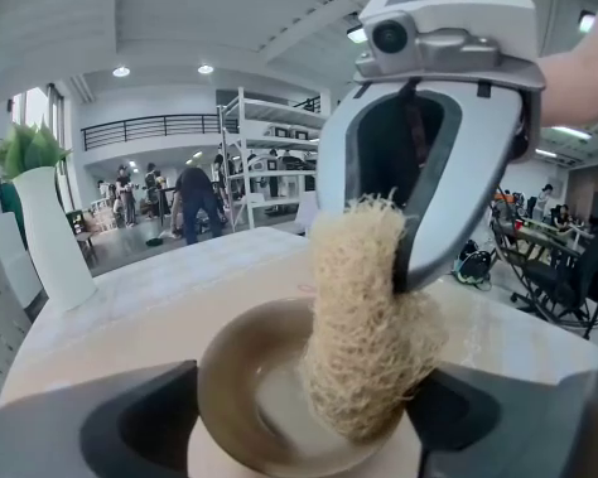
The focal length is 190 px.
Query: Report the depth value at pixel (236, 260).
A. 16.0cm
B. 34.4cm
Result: B. 34.4cm
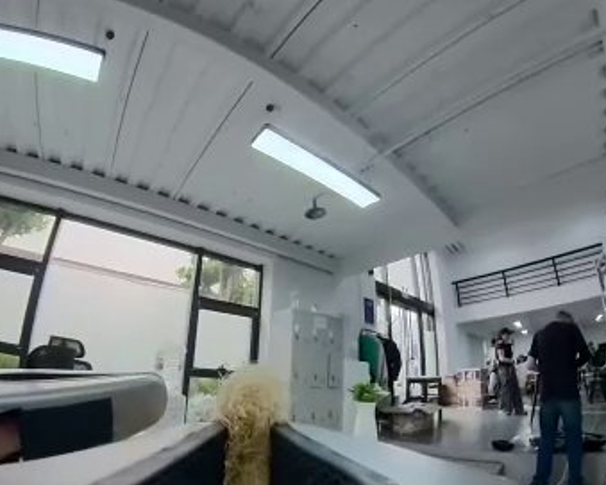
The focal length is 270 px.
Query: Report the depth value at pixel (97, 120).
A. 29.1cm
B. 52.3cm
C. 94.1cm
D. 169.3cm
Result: D. 169.3cm
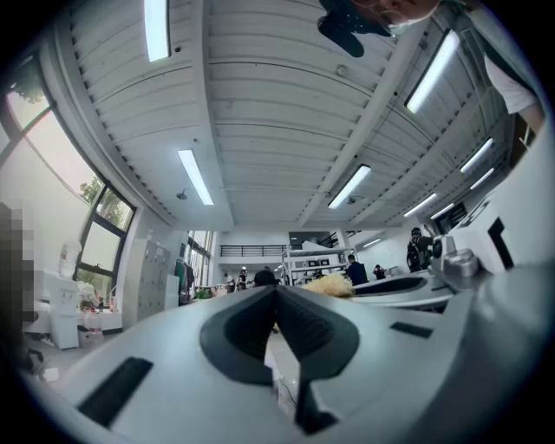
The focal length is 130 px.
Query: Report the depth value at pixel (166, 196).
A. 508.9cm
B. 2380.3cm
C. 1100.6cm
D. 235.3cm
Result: D. 235.3cm
